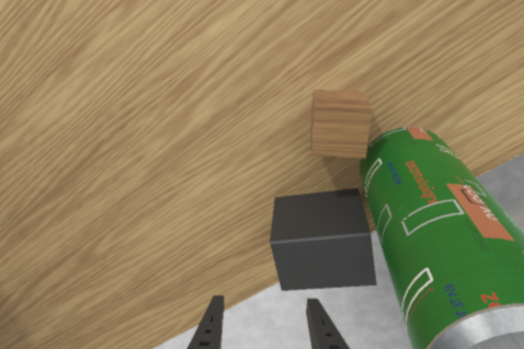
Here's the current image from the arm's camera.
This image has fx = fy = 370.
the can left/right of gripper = right
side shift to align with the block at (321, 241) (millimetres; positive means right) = +33
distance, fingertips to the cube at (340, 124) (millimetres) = 95
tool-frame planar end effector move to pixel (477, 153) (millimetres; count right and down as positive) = (+129, -25)
